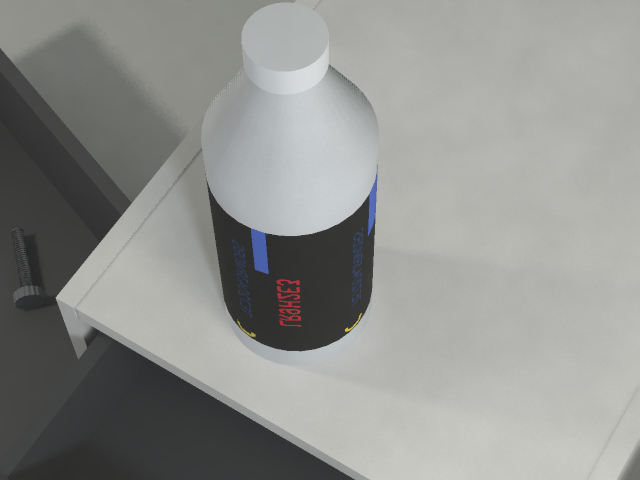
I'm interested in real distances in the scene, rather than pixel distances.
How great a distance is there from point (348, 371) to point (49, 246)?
1.854 ft

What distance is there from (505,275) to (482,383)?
5.6 cm

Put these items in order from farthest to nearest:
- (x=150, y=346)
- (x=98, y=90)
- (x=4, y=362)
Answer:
(x=98, y=90)
(x=4, y=362)
(x=150, y=346)

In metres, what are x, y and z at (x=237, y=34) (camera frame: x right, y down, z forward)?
(-0.073, -0.183, 1.252)

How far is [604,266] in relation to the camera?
25.72 inches

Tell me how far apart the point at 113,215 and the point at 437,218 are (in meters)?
0.427

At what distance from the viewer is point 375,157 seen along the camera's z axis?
1.729 feet

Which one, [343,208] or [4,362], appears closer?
[343,208]

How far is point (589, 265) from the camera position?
25.73 inches

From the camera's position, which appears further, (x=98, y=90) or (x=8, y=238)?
(x=98, y=90)

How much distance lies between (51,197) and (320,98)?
2.309 ft

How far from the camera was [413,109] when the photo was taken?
699 mm

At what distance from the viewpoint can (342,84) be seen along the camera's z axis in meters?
0.512

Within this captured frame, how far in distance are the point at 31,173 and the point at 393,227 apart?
583 millimetres

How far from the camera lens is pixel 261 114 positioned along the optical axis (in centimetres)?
49.7

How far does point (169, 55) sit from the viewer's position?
48.85 inches

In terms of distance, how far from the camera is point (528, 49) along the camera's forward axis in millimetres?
718

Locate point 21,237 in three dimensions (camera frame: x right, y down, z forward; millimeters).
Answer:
(-239, -2, 1127)

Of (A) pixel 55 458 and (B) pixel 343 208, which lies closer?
(B) pixel 343 208

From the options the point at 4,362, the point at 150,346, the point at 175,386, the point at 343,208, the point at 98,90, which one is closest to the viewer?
the point at 343,208

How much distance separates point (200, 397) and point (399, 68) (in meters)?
0.194

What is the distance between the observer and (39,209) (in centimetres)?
115.8

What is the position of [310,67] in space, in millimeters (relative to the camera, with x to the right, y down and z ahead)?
(-3, -58, 476)
